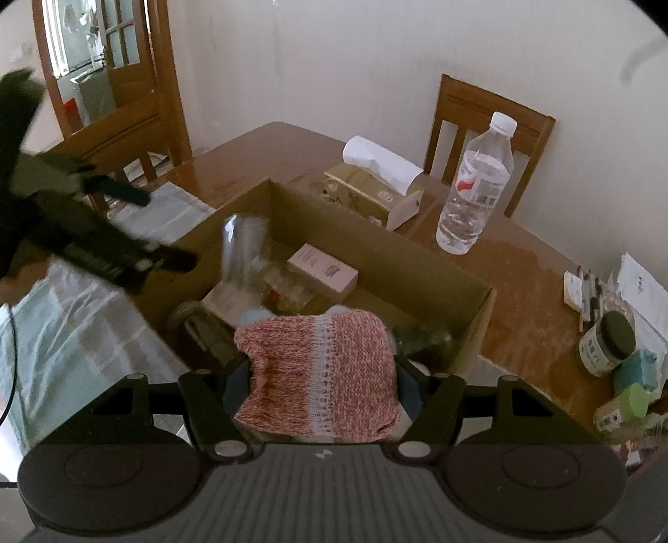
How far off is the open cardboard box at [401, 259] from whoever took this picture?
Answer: The depth is 31.3 cm.
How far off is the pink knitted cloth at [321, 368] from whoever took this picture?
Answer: The depth is 11.7 cm.
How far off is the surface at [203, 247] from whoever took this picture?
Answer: The depth is 32.0 cm.
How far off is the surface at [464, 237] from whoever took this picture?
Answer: The depth is 41.0 cm.
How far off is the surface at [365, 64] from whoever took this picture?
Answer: The depth is 92.2 cm.
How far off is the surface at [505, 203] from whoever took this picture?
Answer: The depth is 90.7 cm.
